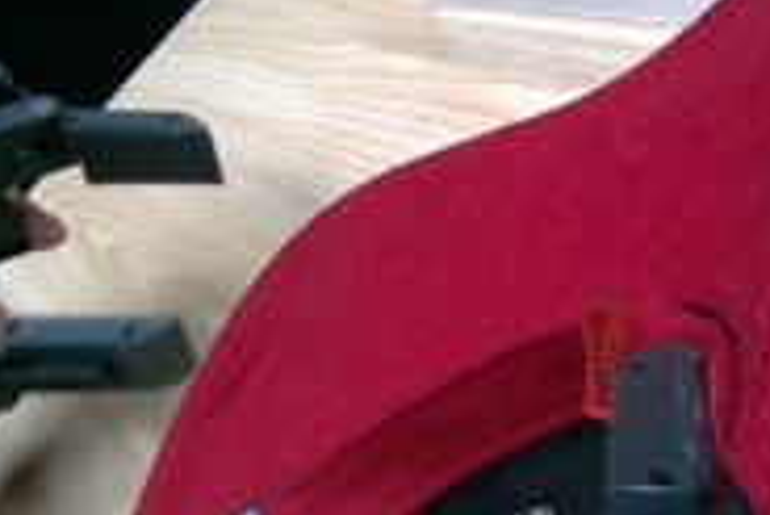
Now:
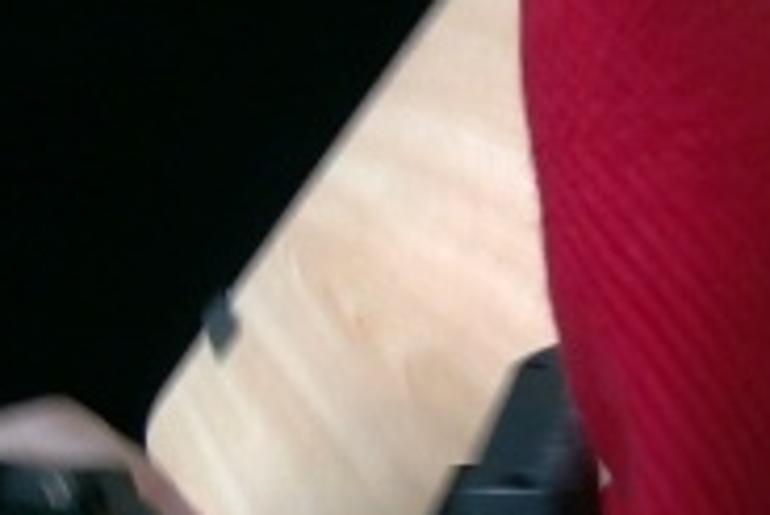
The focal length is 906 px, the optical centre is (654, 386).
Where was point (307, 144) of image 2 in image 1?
hidden
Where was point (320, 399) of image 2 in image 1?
hidden
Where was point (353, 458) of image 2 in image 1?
hidden
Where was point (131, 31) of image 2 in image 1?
out of view
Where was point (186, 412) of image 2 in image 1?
out of view
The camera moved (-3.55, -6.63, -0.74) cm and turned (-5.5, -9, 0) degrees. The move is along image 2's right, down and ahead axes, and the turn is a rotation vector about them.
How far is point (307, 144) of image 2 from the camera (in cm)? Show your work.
Match in image 1: hidden, so can't triangulate
Depth ≈ 68.0 cm
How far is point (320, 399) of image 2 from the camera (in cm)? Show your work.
Match in image 1: hidden, so can't triangulate
Depth ≈ 42.6 cm
